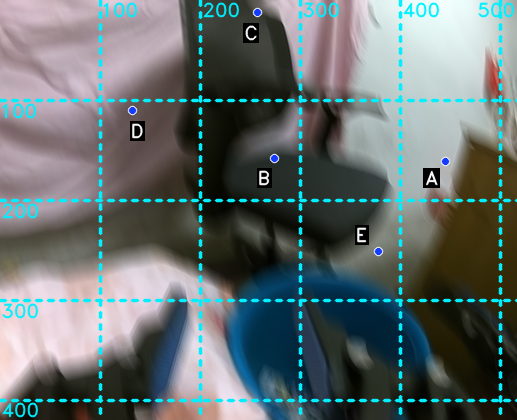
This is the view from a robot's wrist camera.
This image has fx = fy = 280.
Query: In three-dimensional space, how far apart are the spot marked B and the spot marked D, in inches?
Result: ~19.5 inches
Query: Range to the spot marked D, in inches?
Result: ~32.1 inches
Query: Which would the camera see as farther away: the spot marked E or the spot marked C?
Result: the spot marked E
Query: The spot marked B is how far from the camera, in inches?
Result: ~29.6 inches
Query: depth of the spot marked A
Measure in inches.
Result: ~71.3 inches
